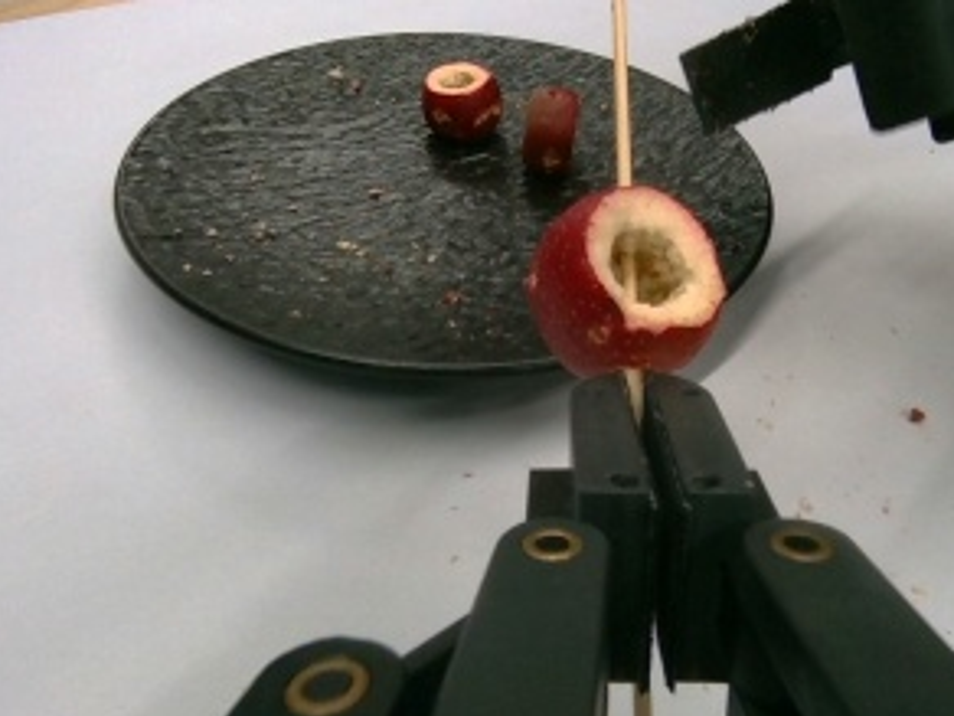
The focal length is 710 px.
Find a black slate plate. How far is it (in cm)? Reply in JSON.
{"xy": [338, 233], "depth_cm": 22.1}
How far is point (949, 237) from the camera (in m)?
0.272
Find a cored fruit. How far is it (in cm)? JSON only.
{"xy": [606, 328], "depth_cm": 10.1}
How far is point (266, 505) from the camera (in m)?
0.165
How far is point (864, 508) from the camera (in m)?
0.179
